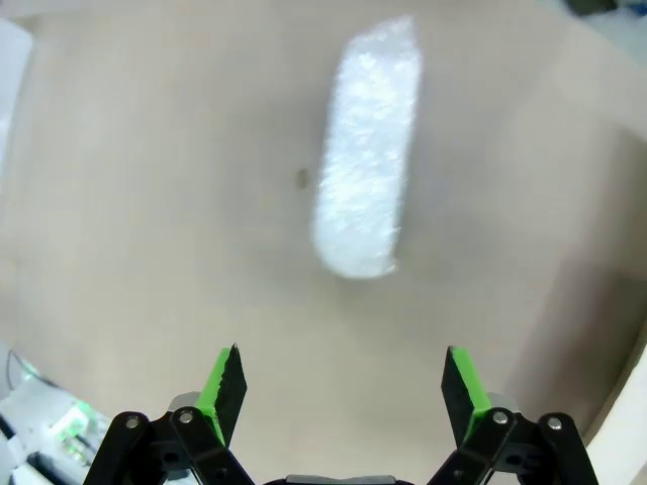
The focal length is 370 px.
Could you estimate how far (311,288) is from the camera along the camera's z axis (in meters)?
0.322

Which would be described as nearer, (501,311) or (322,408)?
(501,311)

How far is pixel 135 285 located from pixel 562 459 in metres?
0.379

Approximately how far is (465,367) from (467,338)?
0.205m

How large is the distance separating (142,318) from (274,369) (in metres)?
0.152

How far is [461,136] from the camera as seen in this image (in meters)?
0.283

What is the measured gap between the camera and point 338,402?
338mm

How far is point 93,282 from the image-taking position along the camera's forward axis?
35.7 centimetres

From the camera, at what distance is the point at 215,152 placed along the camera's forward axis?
314 mm

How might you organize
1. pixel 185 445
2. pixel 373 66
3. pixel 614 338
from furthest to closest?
pixel 614 338 → pixel 373 66 → pixel 185 445

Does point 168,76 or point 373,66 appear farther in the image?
point 168,76

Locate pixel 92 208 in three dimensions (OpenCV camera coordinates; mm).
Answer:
(-250, -46, 342)

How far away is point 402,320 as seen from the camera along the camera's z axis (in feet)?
1.036

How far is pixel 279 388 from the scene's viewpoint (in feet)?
1.127

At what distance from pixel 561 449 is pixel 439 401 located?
0.267 meters

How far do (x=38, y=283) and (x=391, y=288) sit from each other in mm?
431

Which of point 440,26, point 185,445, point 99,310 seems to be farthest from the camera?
point 99,310

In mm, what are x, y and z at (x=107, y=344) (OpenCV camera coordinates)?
(-251, 108, 368)

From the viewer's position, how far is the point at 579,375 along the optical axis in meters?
0.301

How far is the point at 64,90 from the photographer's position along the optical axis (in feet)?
1.067

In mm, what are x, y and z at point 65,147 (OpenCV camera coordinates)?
(-296, -119, 336)

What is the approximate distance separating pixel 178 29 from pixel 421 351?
388 mm

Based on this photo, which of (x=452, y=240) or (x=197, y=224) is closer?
(x=452, y=240)
